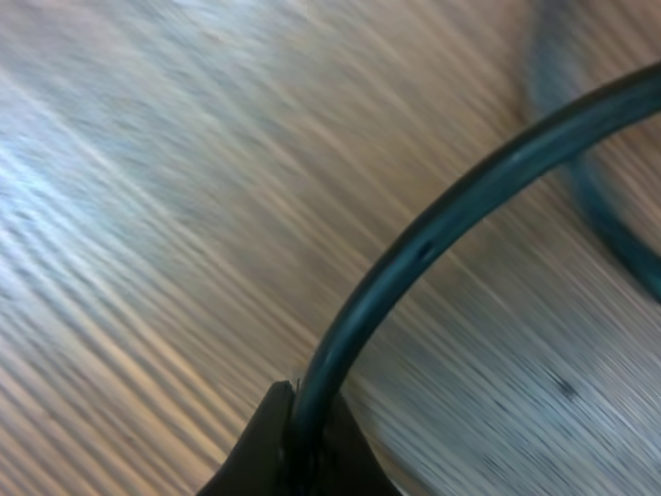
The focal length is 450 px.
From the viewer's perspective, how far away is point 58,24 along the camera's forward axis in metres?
0.09

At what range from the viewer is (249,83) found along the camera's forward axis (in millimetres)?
92

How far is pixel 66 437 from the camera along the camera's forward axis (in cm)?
11.7

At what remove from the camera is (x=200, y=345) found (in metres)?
0.11

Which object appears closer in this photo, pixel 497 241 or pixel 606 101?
pixel 606 101

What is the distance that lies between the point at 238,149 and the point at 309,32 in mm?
28

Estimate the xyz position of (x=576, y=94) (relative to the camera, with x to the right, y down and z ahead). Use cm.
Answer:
(4.9, -3.1, 9.2)

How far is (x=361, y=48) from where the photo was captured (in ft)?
0.30

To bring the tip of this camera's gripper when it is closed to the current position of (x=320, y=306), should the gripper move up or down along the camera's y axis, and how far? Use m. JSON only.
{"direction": "up", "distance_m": 0.020}

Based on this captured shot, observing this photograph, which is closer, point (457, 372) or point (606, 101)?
point (606, 101)

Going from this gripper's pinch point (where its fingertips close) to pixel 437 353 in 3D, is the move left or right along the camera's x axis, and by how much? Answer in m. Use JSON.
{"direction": "right", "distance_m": 0.031}

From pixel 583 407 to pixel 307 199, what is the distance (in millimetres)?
83

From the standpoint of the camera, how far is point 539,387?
0.11 metres

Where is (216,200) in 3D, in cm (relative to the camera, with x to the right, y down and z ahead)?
(-2.6, -1.1, 9.9)

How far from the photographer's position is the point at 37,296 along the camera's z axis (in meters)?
0.11

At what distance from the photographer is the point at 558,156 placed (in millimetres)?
77

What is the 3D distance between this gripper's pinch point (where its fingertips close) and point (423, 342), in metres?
0.03

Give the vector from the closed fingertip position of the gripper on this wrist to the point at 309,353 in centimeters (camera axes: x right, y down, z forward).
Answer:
(0.1, -0.9, 1.3)

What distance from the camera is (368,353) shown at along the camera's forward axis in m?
0.11

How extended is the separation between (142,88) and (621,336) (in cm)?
12.0

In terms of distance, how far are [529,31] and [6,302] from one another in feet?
0.44

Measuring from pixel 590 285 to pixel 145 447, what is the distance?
11.7 cm

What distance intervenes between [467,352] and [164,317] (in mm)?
73

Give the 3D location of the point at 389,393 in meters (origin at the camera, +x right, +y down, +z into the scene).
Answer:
(0.014, 0.036, 0.110)

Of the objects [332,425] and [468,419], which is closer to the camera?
[332,425]
